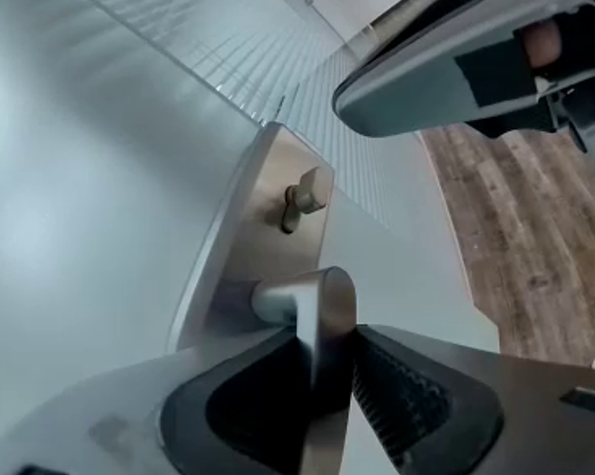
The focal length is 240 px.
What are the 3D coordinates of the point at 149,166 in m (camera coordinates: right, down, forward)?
(-0.143, -0.065, 0.213)

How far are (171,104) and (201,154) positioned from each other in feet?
0.232

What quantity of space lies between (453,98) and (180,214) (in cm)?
23.0

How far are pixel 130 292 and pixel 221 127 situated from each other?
0.693 ft

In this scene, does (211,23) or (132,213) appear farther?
(211,23)

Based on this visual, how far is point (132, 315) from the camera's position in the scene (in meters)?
0.172

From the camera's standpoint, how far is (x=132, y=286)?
0.179m

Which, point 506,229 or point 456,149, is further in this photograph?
point 456,149

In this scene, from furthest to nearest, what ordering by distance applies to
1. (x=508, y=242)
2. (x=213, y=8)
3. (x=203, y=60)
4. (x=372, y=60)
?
1. (x=508, y=242)
2. (x=213, y=8)
3. (x=203, y=60)
4. (x=372, y=60)

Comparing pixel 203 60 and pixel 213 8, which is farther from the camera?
pixel 213 8

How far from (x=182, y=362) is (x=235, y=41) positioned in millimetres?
494

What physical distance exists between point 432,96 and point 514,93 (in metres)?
0.030

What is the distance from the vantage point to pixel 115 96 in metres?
0.194

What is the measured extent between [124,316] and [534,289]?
3.595 ft

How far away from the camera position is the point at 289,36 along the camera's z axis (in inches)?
21.29

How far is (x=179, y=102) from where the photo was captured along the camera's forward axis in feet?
0.808

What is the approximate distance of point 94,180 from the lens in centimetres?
17.7

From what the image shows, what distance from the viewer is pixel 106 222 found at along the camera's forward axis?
0.177m

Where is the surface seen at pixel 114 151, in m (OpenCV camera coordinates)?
(-0.171, -0.074, 0.192)

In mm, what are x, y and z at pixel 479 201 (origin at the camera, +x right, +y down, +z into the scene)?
(827, -146, 940)

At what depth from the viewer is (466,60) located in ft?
0.184

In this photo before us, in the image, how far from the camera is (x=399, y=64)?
0.070 metres

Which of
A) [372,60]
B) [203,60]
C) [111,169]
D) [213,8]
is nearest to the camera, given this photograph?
[372,60]
